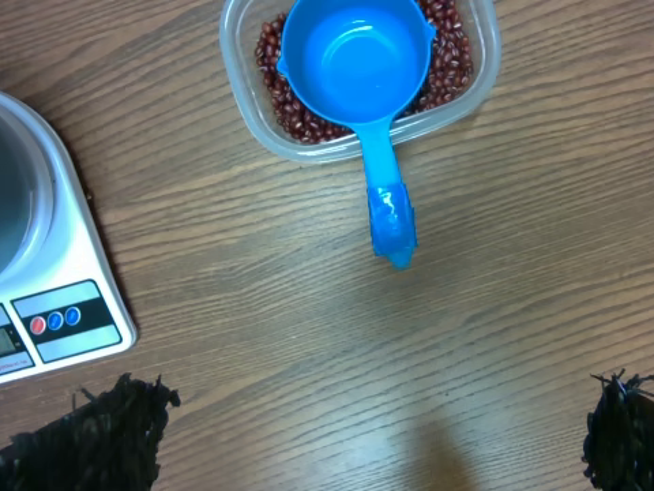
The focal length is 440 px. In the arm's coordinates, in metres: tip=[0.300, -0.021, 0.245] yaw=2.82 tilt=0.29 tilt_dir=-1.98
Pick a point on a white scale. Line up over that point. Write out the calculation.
White scale: pixel (47, 321)
Where the gripper would land: (377, 260)
Error right in the picture ~ -0.253 m
Error up in the picture ~ -0.060 m
Picture right, in the arm's axes = (cos(yaw), sin(yaw)) = (cos(2.82), sin(2.82)) = (-0.949, 0.316)
Picture up, in the arm's axes = (-sin(yaw), cos(yaw)) = (-0.316, -0.949)
Move = error right * picture right + error up * picture up = -0.253 * (-0.949, 0.316) + (-0.060) * (-0.316, -0.949) = (0.259, -0.023) m
Goal = tip + move = (0.300, -0.021) + (0.259, -0.023) = (0.559, -0.044) m
Distance to move = sqrt(0.259**2 + (-0.023)**2) = 0.260 m
Lined up before the move (within 0.02 m)? 0.260 >= 0.02, so no
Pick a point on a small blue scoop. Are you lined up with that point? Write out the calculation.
Small blue scoop: pixel (357, 41)
Where the gripper would land: (377, 260)
Error right in the picture ~ -0.013 m
Error up in the picture ~ 0.139 m
Picture right, in the arm's axes = (cos(yaw), sin(yaw)) = (cos(2.82), sin(2.82)) = (-0.949, 0.316)
Picture up, in the arm's axes = (-sin(yaw), cos(yaw)) = (-0.316, -0.949)
Move = error right * picture right + error up * picture up = -0.013 * (-0.949, 0.316) + 0.139 * (-0.316, -0.949) = (-0.032, -0.136) m
Goal = tip + move = (0.300, -0.021) + (-0.032, -0.136) = (0.268, -0.157) m
Distance to move = sqrt((-0.032)**2 + (-0.136)**2) = 0.140 m
Lined up (within 0.02 m)? 0.140 >= 0.02, so no
